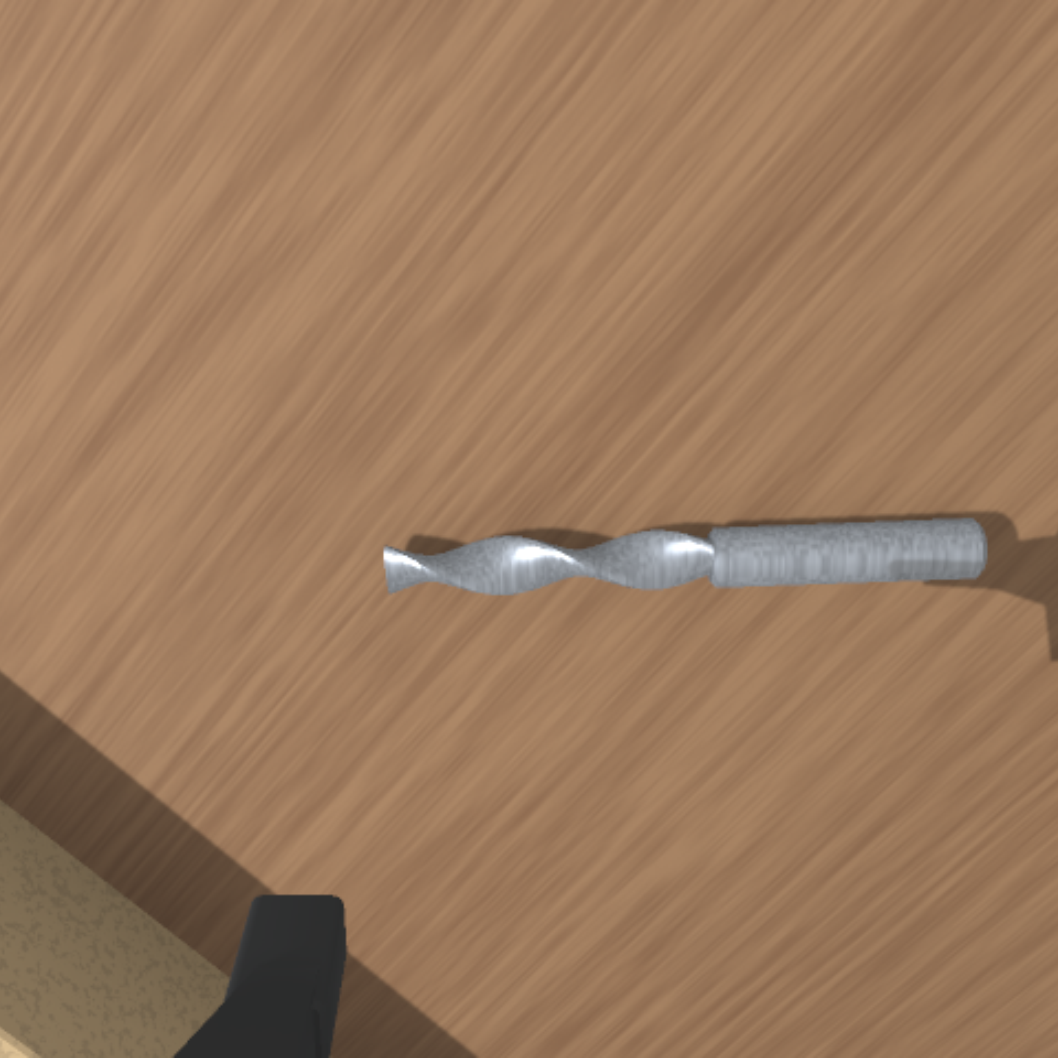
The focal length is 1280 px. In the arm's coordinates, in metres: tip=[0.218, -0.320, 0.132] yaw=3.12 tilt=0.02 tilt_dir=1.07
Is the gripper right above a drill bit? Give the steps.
Drill bit: pixel (710, 558)
Spot straight below the gripper: (651, 521)
Error right in the picture: about 0.009 m
Error up in the picture: about -0.004 m
Picture right, in the arm's axes = (cos(yaw), sin(yaw)) = (cos(3.12), sin(3.12)) = (-1.000, 0.022)
Picture up, in the arm's axes = (-sin(yaw), cos(yaw)) = (-0.022, -1.000)
Move = error right * picture right + error up * picture up = 0.009 * (-1.000, 0.022) + (-0.004) * (-0.022, -1.000) = (-0.009, 0.004) m
Target = tip + move = (0.218, -0.320) + (-0.009, 0.004) = (0.209, -0.316) m
Length of the move = sqrt((-0.009)^2 + 0.004^2) = 0.010 m
Lined up (within 0.02 m)? 0.010 < 0.02, so yes
